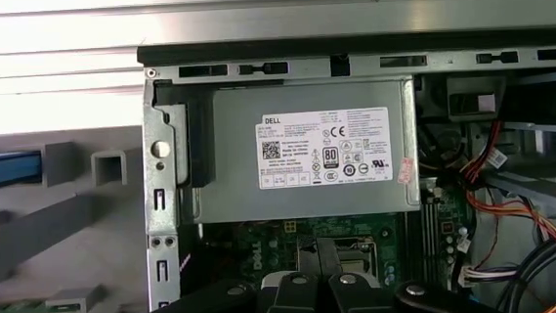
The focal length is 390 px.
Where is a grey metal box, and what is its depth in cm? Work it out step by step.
Pixel: (234, 198)
Edge pixels: (214, 155), (415, 143)
Size in pixels = √((415 - 214)² + (155 - 143)²) = 201 px
Actual size ≈ 11.6 cm
Distance from the camera = focal length · actual size / size in pixels = 390 · 11.6 / 201 = 22.5 cm
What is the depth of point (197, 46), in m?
0.213
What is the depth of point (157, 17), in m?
0.382
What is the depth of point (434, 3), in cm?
38.9
